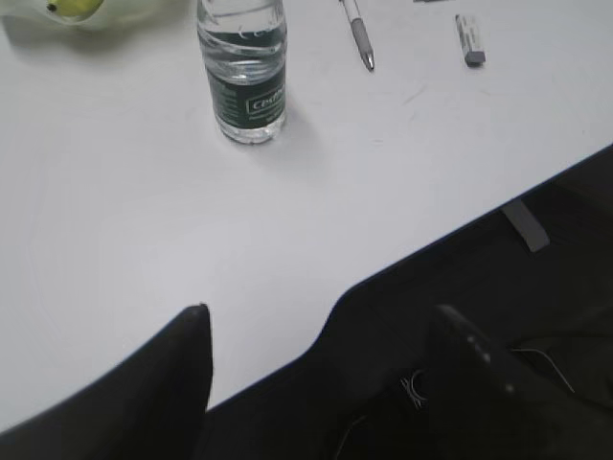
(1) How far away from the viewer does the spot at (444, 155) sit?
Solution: About 15.3 in.
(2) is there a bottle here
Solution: Yes.
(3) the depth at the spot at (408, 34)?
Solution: About 17.4 in.
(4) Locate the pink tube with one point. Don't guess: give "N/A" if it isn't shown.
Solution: N/A
